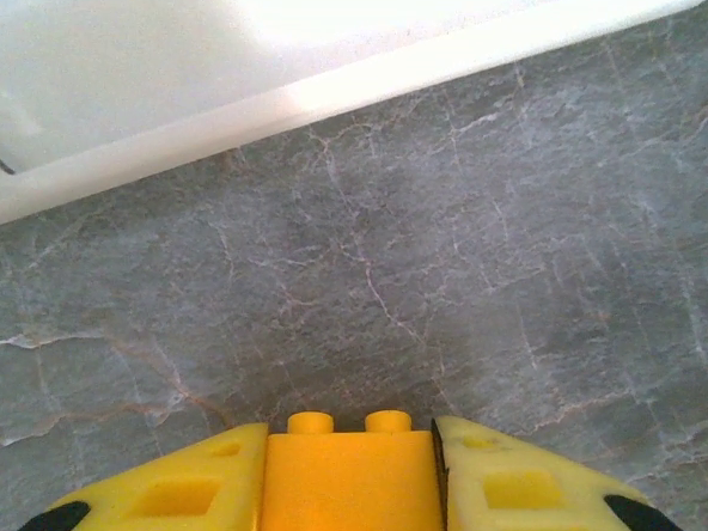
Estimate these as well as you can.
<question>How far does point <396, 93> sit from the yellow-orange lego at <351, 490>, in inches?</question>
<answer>2.6 inches</answer>
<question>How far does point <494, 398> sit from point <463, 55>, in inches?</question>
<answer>2.8 inches</answer>
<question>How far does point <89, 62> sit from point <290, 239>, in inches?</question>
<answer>2.1 inches</answer>
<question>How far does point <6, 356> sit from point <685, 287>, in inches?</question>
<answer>5.8 inches</answer>
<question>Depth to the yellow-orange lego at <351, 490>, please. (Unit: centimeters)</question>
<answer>8.0 centimeters</answer>
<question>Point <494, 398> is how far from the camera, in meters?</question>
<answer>0.104 meters</answer>
